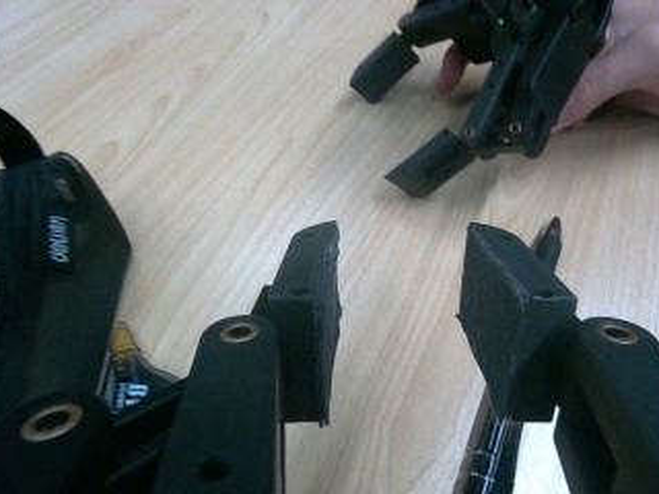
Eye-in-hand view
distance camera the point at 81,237 15.6 centimetres
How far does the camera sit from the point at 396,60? 26.2 centimetres
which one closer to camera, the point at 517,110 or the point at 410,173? The point at 517,110
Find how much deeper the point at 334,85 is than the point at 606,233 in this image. 7.8 centimetres
